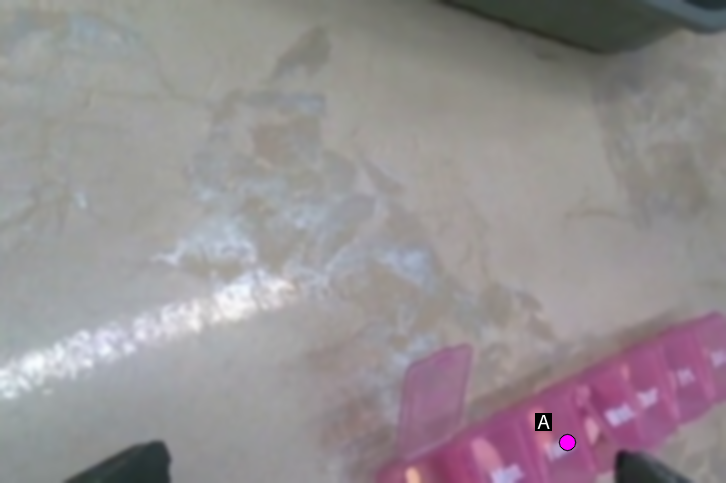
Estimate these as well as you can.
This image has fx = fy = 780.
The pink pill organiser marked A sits 16.2 cm from the gripper's fingertips.
